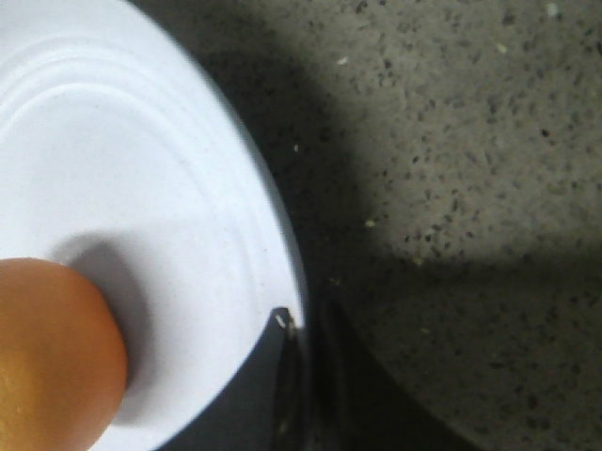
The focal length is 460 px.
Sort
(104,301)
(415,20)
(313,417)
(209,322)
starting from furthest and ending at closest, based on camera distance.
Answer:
1. (104,301)
2. (209,322)
3. (415,20)
4. (313,417)

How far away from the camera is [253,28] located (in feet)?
0.49

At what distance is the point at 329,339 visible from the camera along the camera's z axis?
3.68 inches

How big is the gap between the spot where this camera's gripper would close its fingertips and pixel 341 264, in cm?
2.7

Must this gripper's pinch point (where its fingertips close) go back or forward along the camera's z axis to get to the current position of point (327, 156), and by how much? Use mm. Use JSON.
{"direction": "forward", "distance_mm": 20}

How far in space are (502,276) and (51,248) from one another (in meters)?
0.16

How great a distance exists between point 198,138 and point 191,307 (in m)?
0.05

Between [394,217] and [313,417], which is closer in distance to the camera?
[313,417]

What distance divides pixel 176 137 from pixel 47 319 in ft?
0.22

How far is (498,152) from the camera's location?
0.11 meters

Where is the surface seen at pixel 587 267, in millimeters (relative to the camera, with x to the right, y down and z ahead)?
(63, 12, 102)

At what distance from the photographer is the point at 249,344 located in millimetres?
135

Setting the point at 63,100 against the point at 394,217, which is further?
the point at 63,100

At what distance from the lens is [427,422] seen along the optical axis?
67 millimetres

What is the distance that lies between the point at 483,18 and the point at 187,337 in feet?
0.41

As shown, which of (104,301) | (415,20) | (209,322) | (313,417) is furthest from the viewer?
(104,301)

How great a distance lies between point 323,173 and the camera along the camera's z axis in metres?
0.14

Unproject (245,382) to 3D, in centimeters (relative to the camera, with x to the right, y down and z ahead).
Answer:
(-0.9, 2.9, 7.9)

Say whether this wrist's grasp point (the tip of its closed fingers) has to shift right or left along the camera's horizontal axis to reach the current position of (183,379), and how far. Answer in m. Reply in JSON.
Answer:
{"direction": "left", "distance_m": 0.040}

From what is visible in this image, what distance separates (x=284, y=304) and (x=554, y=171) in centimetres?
6.9

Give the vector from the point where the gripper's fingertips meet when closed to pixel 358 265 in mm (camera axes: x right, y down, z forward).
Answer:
(14, -17, 15)

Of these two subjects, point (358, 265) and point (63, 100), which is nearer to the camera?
point (358, 265)

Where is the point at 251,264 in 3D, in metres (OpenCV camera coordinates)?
(-0.013, 0.014, 0.132)

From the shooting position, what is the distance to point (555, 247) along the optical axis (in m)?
0.11

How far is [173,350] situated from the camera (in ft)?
0.50

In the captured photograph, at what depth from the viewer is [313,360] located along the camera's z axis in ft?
0.32

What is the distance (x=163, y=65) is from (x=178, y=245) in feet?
0.18
